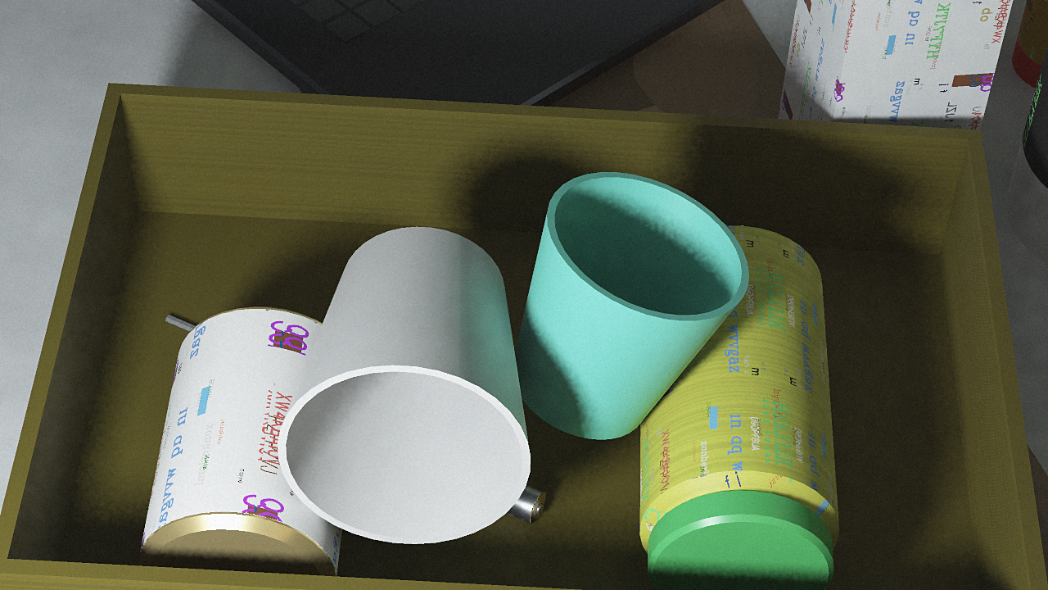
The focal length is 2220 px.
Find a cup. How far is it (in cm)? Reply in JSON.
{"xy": [603, 338], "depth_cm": 81.2}
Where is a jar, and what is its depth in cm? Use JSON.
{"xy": [747, 442], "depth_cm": 83.4}
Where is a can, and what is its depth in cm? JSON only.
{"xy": [235, 453], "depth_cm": 82.5}
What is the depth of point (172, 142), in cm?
98.0
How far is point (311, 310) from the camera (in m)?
0.974
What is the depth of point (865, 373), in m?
0.961
